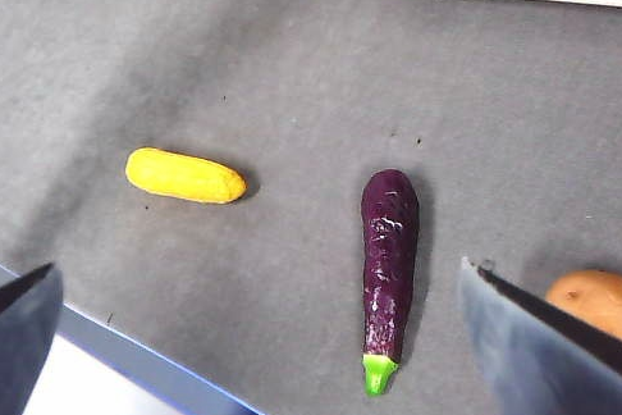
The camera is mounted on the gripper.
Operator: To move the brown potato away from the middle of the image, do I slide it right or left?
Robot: right
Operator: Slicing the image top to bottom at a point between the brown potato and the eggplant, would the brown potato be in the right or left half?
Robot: right
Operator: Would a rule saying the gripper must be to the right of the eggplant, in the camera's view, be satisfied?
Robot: no
